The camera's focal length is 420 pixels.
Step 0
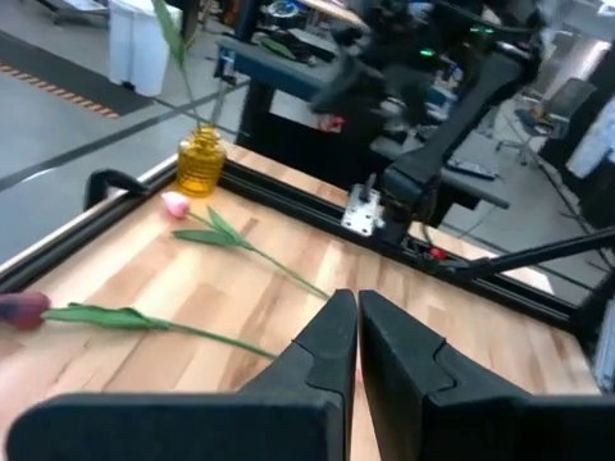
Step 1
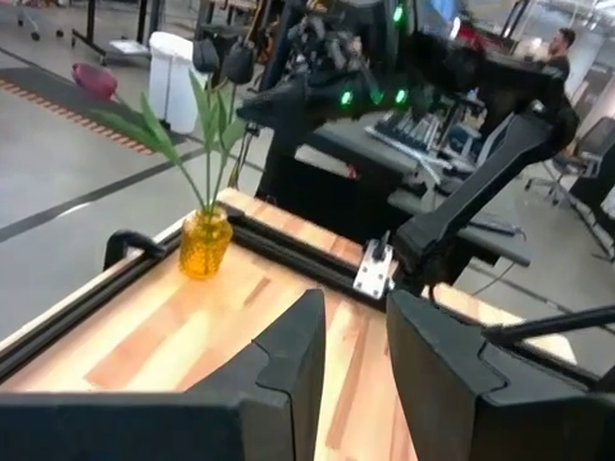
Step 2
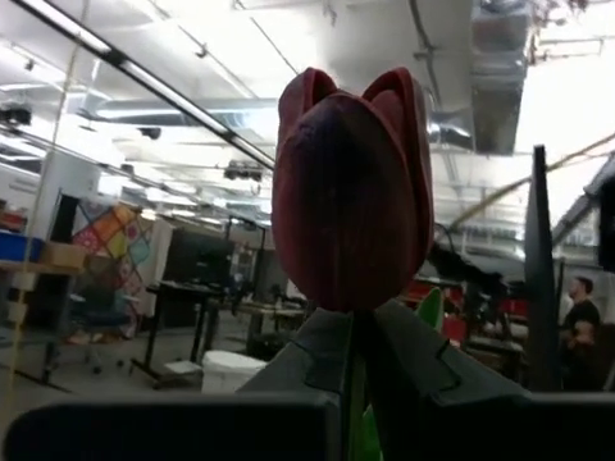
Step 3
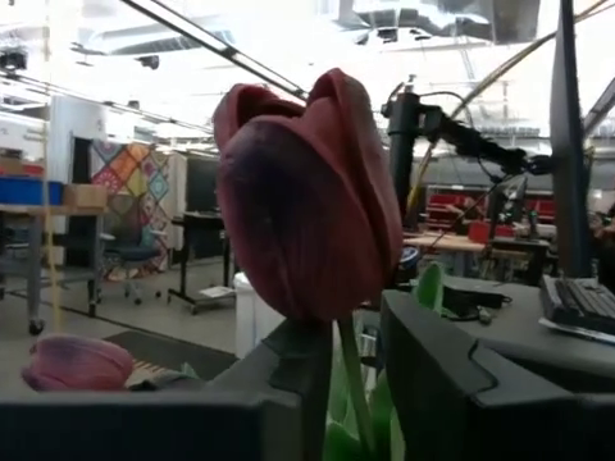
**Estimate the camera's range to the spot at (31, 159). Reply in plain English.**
Seen from the camera, the spot at (31, 159) lies at a depth of 196.4 inches.

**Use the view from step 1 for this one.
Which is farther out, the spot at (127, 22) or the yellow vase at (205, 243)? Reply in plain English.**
For the spot at (127, 22) versus the yellow vase at (205, 243), the deeper object is the spot at (127, 22).

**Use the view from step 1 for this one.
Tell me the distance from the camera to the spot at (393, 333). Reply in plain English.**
In camera coordinates, the spot at (393, 333) has a depth of 3.8 inches.

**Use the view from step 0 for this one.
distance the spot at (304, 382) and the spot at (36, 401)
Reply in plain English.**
The distance of the spot at (304, 382) from the spot at (36, 401) is about 14.8 inches.

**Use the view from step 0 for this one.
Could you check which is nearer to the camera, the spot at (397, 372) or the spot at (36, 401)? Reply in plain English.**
Of the two, the spot at (397, 372) and the spot at (36, 401), the one nearest the camera is the spot at (397, 372).

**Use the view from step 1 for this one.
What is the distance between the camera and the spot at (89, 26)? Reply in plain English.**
In camera coordinates, the spot at (89, 26) has a depth of 157.2 inches.

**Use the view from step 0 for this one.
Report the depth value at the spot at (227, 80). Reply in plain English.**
Looking through the camera, the spot at (227, 80) is about 42.1 inches away.

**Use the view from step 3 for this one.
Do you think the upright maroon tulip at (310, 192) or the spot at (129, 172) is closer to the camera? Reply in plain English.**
Of the spot at (129, 172) and the upright maroon tulip at (310, 192), the one nearer the lens is the upright maroon tulip at (310, 192).

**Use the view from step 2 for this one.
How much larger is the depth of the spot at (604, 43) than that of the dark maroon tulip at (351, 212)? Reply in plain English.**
Relative to the camera, the spot at (604, 43) is deeper than the dark maroon tulip at (351, 212) by 94.9 inches.

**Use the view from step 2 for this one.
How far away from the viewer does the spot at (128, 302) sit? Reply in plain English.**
The distance from the camera to the spot at (128, 302) comes out to 187.6 inches.

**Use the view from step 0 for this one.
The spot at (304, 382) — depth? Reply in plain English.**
The camera is separated from the spot at (304, 382) by 2.4 inches.

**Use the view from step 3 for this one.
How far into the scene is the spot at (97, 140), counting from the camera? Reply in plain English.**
The distance from the camera to the spot at (97, 140) comes out to 192.6 inches.

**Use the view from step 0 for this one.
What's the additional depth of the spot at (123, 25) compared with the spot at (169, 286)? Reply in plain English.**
The front-to-back separation from the spot at (169, 286) back to the spot at (123, 25) is 89.3 inches.

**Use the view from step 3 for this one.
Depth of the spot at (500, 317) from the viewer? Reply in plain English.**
Seen from the camera, the spot at (500, 317) lies at a depth of 28.9 inches.

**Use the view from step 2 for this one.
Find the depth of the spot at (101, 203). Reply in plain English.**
The distance between the lens and the spot at (101, 203) is 202.1 inches.

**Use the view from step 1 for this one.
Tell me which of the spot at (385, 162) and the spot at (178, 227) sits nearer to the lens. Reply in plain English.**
Looking at the spot at (385, 162) and the spot at (178, 227), the camera sits closer to the spot at (178, 227).

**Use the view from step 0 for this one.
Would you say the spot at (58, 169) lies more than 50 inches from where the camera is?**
yep

